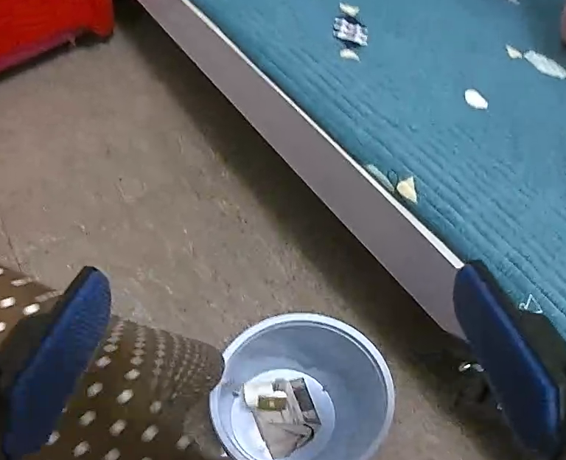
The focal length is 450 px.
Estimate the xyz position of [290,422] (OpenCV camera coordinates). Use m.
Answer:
(0.014, 0.355, 0.782)

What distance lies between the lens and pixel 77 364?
0.318ft

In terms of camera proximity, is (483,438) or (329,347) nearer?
(329,347)

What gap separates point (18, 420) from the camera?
0.068 metres

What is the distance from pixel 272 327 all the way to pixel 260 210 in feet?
1.421

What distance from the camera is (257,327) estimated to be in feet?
2.042

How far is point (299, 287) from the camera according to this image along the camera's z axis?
945 millimetres

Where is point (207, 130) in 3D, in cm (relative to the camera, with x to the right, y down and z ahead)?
(-19.3, -24.9, 112.4)

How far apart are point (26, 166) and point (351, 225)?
0.818 metres

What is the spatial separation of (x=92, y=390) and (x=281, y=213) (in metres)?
0.886

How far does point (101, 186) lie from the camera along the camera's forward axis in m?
1.004

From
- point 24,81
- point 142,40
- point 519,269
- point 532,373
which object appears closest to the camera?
point 532,373

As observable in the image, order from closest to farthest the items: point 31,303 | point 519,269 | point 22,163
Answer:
point 31,303 < point 519,269 < point 22,163

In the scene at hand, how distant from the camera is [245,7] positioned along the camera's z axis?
73.2cm

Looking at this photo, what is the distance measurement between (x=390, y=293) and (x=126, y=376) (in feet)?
2.787

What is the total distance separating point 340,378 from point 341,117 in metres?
0.438

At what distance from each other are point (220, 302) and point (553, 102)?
29.37 inches

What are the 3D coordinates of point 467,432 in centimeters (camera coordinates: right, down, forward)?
(37.0, 43.1, 81.5)

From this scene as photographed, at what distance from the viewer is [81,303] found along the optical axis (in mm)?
101

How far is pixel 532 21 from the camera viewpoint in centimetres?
84.5

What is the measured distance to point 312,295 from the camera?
36.94 inches

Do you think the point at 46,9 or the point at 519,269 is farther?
the point at 46,9

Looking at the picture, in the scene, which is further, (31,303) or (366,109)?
(366,109)
